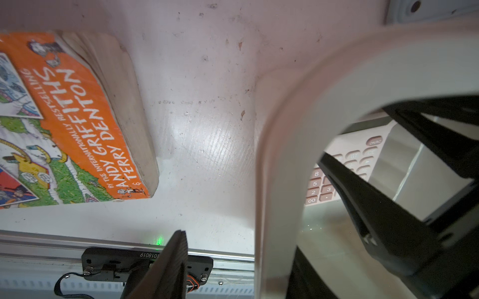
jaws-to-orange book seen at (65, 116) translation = left by 11.7 cm, then up by 5.5 cm, then forward by 4.6 cm
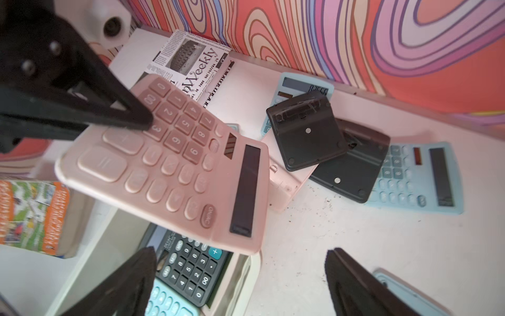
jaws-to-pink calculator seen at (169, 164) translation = left by 5.8 cm, then up by 2.3 cm, then forward by 5.5 cm
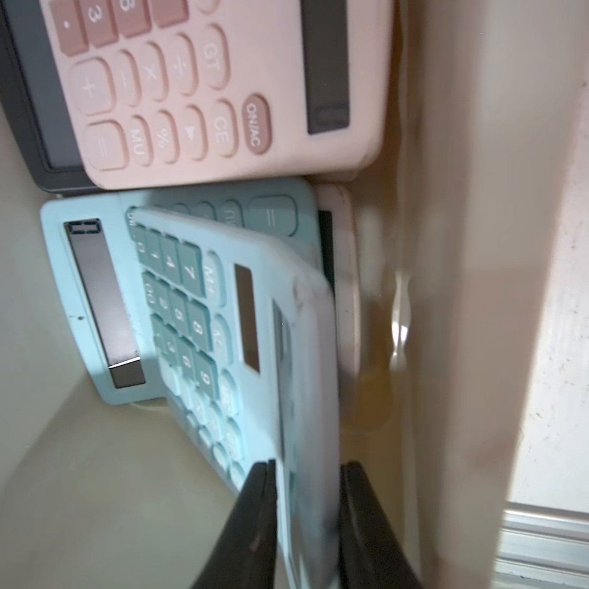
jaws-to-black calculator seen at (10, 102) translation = left by 14.3 cm, then up by 9.4 cm, then forward by 11.1 cm
